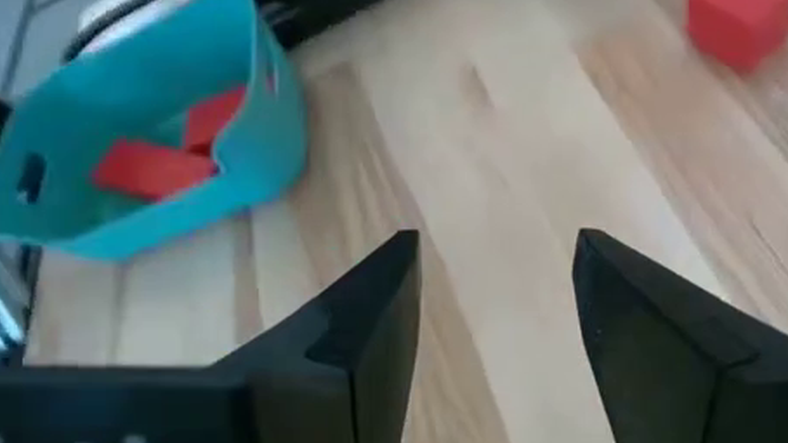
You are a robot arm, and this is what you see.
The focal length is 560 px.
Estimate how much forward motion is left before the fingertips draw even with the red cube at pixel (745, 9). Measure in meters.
I'd say 0.114 metres.
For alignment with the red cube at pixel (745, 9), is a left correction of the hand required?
nope
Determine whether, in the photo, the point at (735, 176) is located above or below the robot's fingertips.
In the photo, the point at (735, 176) is above the robot's fingertips.
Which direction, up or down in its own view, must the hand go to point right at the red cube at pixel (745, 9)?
Go up.
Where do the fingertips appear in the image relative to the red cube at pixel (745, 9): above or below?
In the image, the fingertips are below the red cube at pixel (745, 9).
